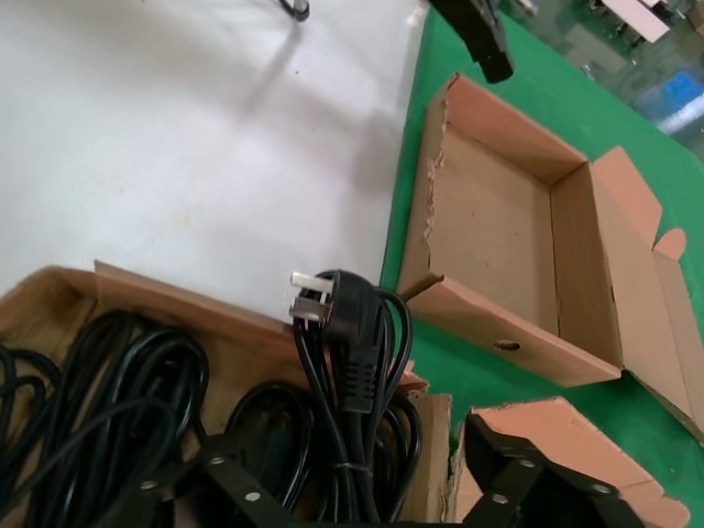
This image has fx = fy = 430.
Query: Find the depth of point x=369, y=345. Answer in meters. Reply in plain English.
Result: Close to 0.206 m.
Query: what is distance of the pronged plug @ x=350, y=353 to the camera
Answer in meters. Reply in plain English.
Result: That's 0.201 m.
Query: Less than 0.1 m between the lens and point x=311, y=398? Answer yes or no.
Result: No
